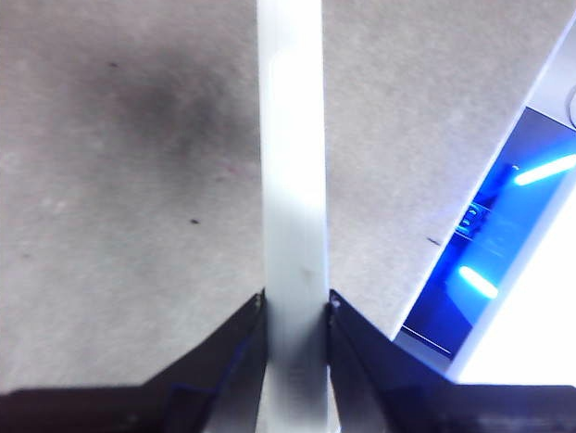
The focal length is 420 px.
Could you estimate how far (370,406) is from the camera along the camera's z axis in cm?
8.1

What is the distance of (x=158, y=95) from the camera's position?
290 mm

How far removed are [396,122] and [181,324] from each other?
19.9cm

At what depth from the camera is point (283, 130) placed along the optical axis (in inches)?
4.50

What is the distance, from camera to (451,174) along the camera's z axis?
26.9 cm

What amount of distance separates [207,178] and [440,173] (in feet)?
0.504

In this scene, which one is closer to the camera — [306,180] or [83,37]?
[306,180]

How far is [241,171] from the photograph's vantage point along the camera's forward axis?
0.284 metres

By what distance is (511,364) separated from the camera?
0.264m

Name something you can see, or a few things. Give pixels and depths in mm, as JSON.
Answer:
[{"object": "cup brush", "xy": [291, 182], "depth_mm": 114}]

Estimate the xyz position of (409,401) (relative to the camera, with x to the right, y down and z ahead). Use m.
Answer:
(0.018, 0.028, 0.063)

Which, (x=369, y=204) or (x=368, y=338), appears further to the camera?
(x=369, y=204)

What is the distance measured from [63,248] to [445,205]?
10.36 inches

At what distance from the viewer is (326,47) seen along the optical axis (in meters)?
0.277

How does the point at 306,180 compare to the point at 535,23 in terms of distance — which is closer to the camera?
the point at 306,180

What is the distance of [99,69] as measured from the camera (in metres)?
0.294

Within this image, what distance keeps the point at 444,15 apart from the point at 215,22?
14.9cm

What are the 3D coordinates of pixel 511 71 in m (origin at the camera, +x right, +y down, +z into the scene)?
(0.141, -0.091, 0.264)
